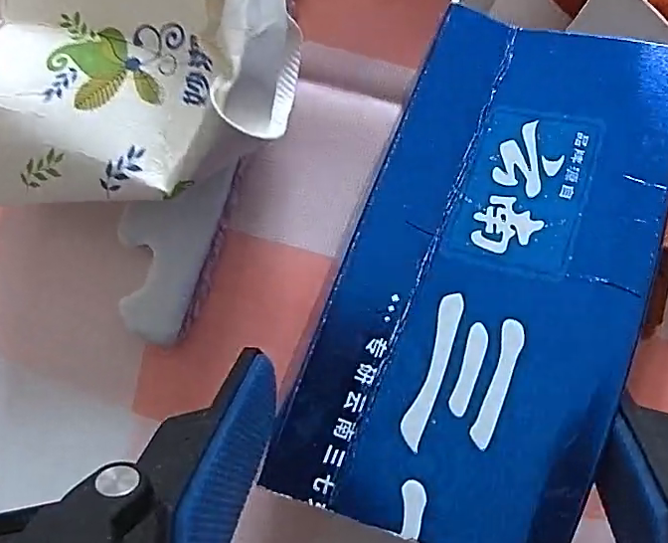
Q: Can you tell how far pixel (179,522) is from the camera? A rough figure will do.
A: Roughly 3 inches.
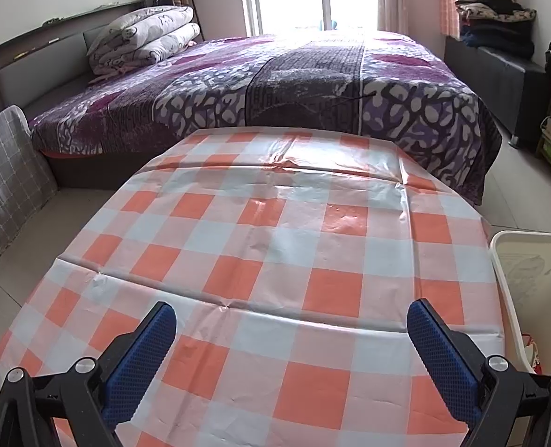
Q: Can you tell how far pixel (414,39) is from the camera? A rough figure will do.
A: Roughly 74 inches.
